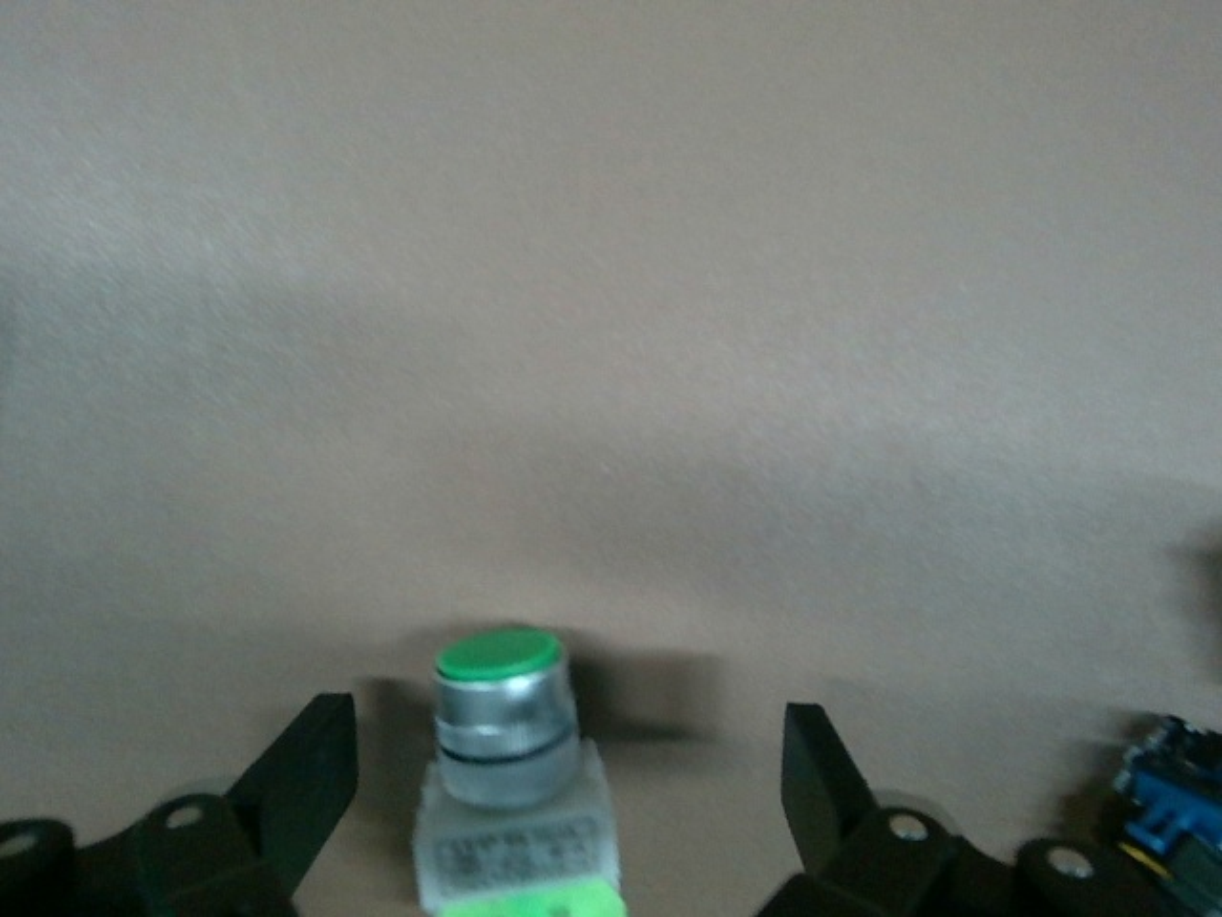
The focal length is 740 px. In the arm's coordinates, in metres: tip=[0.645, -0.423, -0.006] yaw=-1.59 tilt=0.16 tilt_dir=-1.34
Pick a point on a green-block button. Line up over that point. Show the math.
Green-block button: at (503, 654)
Spot straight below the gripper: (570, 746)
Error right in the image ≈ -0.014 m
Error up in the image ≈ 0.027 m
Image right, in the arm's axes = (cos(yaw), sin(yaw)) = (cos(-1.59), sin(-1.59)) = (-0.019, -1.000)
Image up, in the arm's axes = (-sin(yaw), cos(yaw)) = (1.000, -0.019)
Move = error right · image right + error up · image up = -0.014 · (-0.019, -1.000) + 0.027 · (1.000, -0.019) = (0.027, 0.013) m
Goal = tip + move = (0.645, -0.423) + (0.027, 0.013) = (0.672, -0.410) m
Length of the move = √(0.027² + 0.013²) = 0.030 m
Lined up to begin with (within 0.02 m)? 0.030 ≥ 0.02, so no
